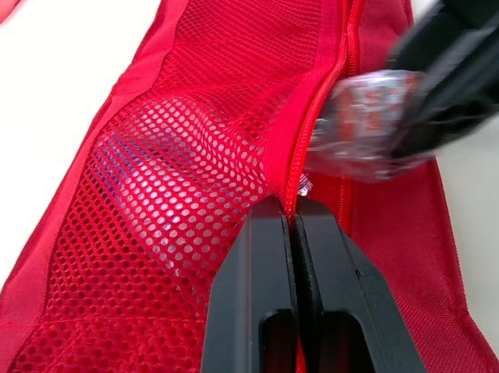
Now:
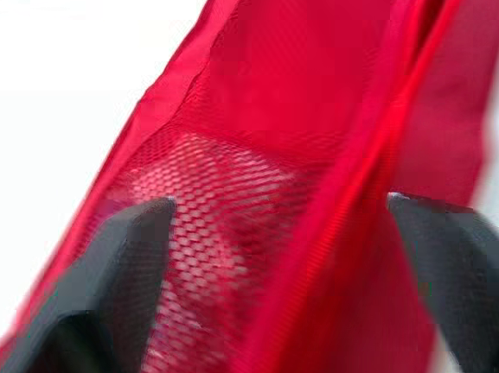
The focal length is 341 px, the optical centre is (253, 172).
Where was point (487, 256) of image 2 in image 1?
on the gripper
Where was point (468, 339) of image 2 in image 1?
on the gripper
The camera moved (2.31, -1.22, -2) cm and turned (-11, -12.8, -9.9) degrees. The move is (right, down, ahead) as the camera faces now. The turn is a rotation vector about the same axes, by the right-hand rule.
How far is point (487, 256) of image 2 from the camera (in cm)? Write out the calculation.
Same point in image 1: it moves with the camera, so can't triangulate
Depth ~ 6.4 cm
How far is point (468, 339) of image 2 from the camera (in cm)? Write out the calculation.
Same point in image 1: it moves with the camera, so can't triangulate
Depth ~ 7.0 cm
